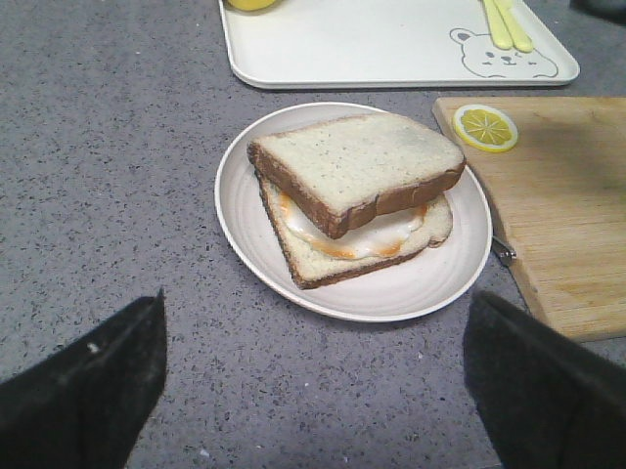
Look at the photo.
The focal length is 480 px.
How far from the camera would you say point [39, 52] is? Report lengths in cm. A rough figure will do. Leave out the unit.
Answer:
42
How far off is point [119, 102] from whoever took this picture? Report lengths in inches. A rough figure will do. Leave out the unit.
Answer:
16
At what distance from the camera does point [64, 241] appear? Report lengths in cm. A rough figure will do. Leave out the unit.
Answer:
31
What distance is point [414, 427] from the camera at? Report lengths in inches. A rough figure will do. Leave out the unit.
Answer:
11
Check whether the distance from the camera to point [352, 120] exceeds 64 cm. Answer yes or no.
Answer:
no
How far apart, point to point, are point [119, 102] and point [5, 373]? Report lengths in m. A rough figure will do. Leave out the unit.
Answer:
0.23
